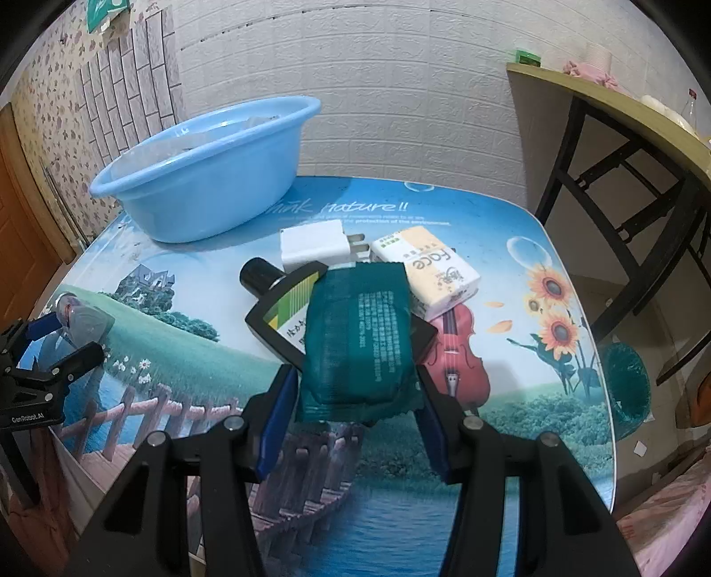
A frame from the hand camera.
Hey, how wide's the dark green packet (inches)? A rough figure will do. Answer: around 2 inches
